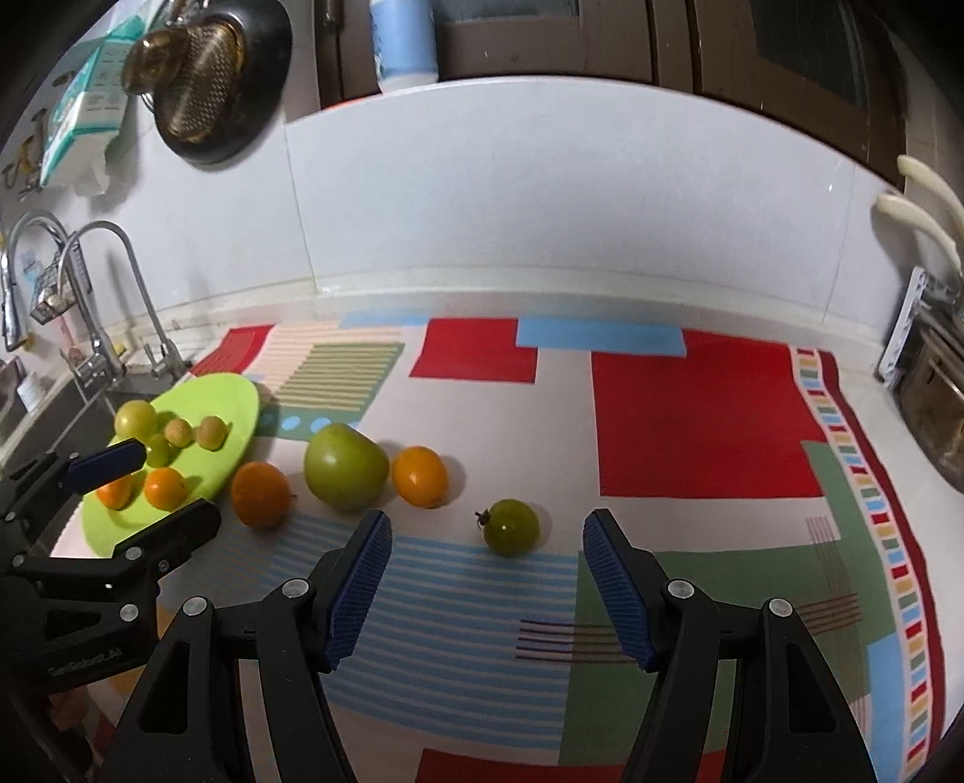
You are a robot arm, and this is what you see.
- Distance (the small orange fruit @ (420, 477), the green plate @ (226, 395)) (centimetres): 23.6
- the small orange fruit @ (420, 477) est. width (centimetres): 3.2
